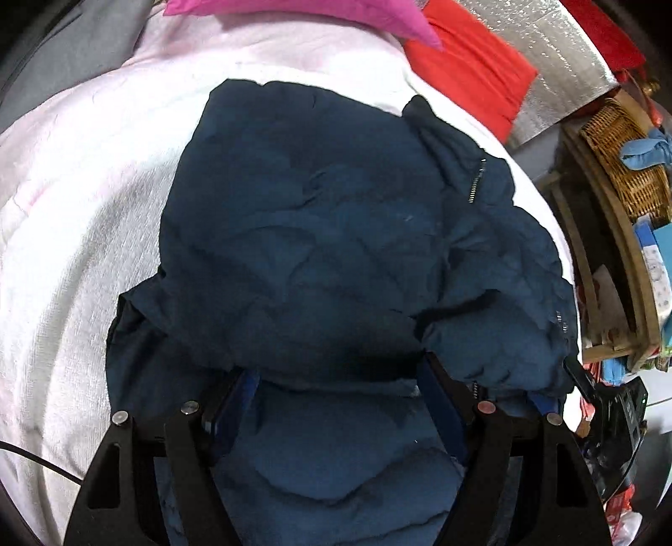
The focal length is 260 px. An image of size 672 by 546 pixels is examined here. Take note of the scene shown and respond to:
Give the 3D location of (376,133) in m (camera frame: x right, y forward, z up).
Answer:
(0.036, 0.195, 0.136)

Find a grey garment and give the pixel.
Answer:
(84, 42)

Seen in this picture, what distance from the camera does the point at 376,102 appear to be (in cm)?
27.0

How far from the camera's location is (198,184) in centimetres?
12.0

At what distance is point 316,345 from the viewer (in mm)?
123

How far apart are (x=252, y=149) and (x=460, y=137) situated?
0.624 feet

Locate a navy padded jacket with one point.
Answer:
(336, 219)

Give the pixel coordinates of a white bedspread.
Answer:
[84, 209]

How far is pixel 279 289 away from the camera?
12.2 centimetres

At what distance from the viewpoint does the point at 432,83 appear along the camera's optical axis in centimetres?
41.6

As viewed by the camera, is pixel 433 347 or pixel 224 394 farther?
pixel 433 347

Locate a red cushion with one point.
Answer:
(474, 71)

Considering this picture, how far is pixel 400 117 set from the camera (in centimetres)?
21.7

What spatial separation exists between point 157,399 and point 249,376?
0.048 meters

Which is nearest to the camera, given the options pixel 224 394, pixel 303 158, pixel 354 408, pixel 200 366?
pixel 224 394

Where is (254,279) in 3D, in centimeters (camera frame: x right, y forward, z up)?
(-3.9, 11.9, 0.4)

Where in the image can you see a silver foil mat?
(558, 63)

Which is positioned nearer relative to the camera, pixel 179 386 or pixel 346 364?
pixel 179 386

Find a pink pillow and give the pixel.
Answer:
(308,5)

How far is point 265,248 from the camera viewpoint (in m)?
0.121

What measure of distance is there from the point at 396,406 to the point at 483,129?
0.589 metres

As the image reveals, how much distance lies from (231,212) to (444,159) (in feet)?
0.642

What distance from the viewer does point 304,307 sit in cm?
12.4
